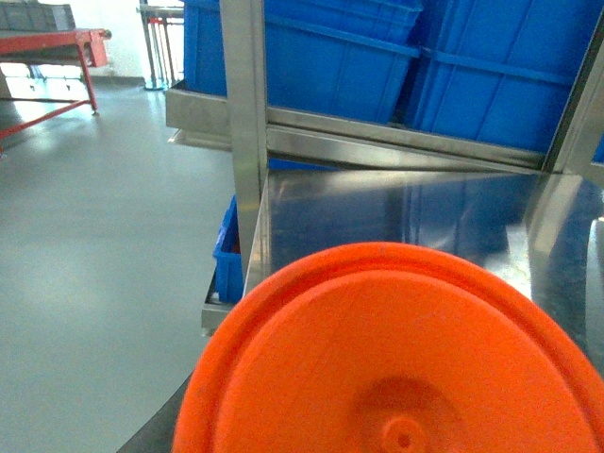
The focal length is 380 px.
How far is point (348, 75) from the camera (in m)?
0.78
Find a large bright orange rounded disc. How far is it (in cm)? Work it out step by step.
Position in the image: (384, 348)
Edges: (208, 348), (576, 348)
Apparent size = 576 - 208 = 368 px
Real size: about 7.6 cm
Depth = focal length * real size / apparent size = 380 * 7.6 / 368 = 7.8 cm
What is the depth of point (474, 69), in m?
0.72
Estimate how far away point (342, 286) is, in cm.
8.2
